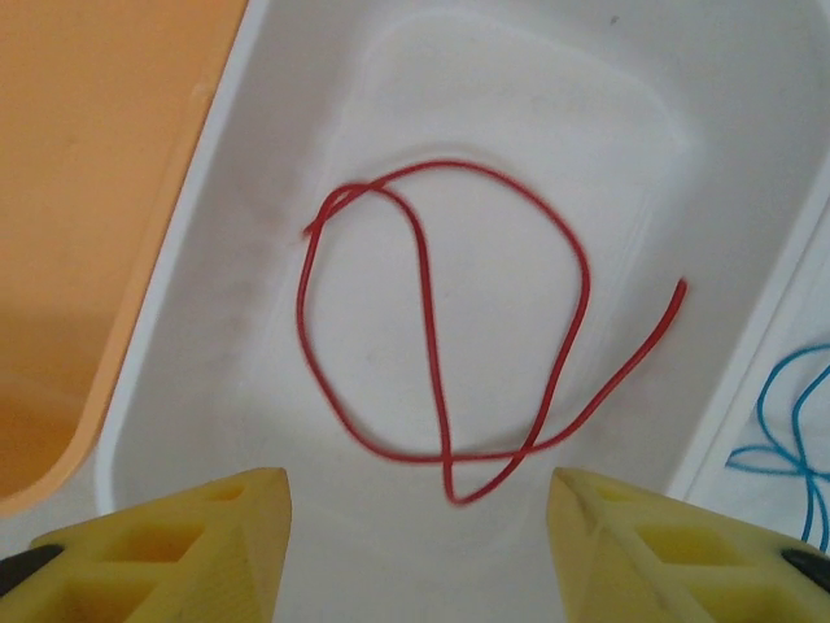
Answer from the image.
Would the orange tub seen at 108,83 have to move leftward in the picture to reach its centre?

no

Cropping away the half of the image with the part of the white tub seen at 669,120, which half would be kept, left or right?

left

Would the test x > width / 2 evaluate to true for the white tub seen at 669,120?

yes

